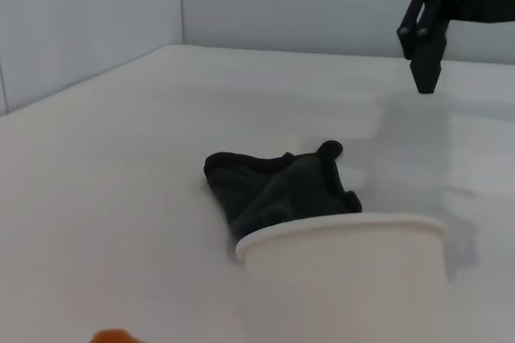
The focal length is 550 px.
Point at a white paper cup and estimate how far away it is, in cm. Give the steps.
Position in the image: (350, 286)
Opposite edges: (253, 290), (447, 290)
Size in the image = 447 - 253 = 194 px
True size ≈ 10.0 cm
Distance = focal length * true size / size in the image = 550 * 10.0 / 194 = 28.4 cm
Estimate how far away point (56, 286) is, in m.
0.295
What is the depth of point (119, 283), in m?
0.297
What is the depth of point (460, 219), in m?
0.356
